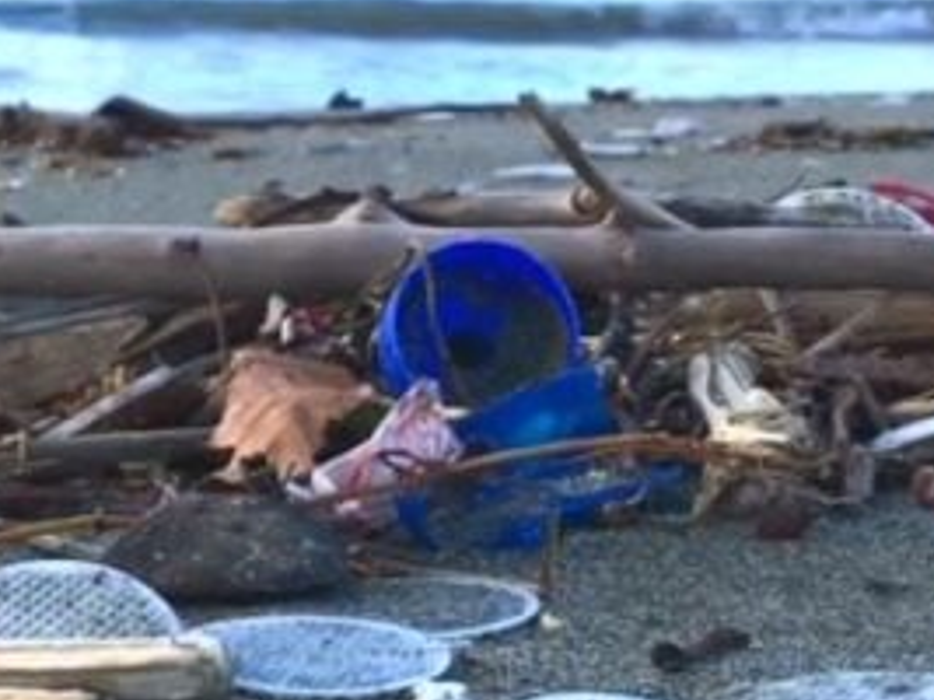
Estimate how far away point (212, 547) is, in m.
3.197
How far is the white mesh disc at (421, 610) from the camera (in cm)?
315.2
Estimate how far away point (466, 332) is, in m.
3.715
